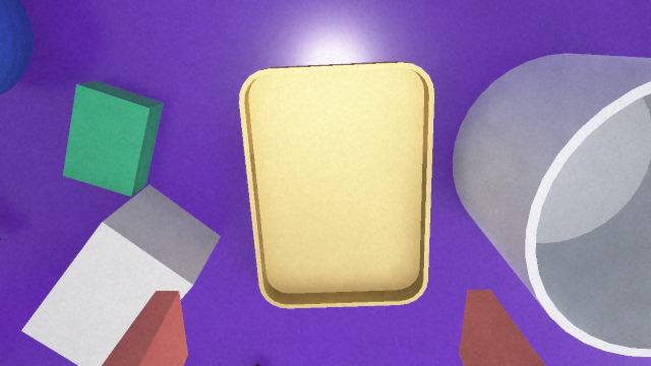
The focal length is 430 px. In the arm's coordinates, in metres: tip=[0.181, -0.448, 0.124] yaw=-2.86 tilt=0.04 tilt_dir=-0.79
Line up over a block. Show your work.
Block: at (121, 277)
Spot straight below the gripper: (326, 210)
Error right in the image ≈ -0.081 m
Error up in the image ≈ -0.012 m
Image right, in the arm's axes = (cos(yaw), sin(yaw)) = (cos(-2.86), sin(-2.86)) = (-0.961, -0.278)
Image up, in the arm's axes = (-sin(yaw), cos(yaw)) = (0.278, -0.961)
Move = error right * image right + error up * image up = -0.081 * (-0.961, -0.278) + (-0.012) * (0.278, -0.961) = (0.075, 0.034) m
Goal = tip + move = (0.181, -0.448) + (0.075, 0.034) = (0.256, -0.414) m
Distance to move = sqrt(0.075^2 + 0.034^2) = 0.082 m
Lined up before moving (within 0.02 m)? 0.082 >= 0.02, so no
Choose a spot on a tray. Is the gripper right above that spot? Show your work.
Tray: at (340, 182)
Spot straight below the gripper: (326, 210)
Error right in the image ≈ 0.006 m
Error up in the image ≈ 0.014 m
Image right, in the arm's axes = (cos(yaw), sin(yaw)) = (cos(-2.86), sin(-2.86)) = (-0.961, -0.278)
Image up, in the arm's axes = (-sin(yaw), cos(yaw)) = (0.278, -0.961)
Move = error right * image right + error up * image up = 0.006 * (-0.961, -0.278) + 0.014 * (0.278, -0.961) = (-0.002, -0.015) m
Goal = tip + move = (0.181, -0.448) + (-0.002, -0.015) = (0.179, -0.463) m
Distance to move = sqrt((-0.002)^2 + (-0.015)^2) = 0.015 m
Lined up (within 0.02 m)? 0.015 < 0.02, so yes
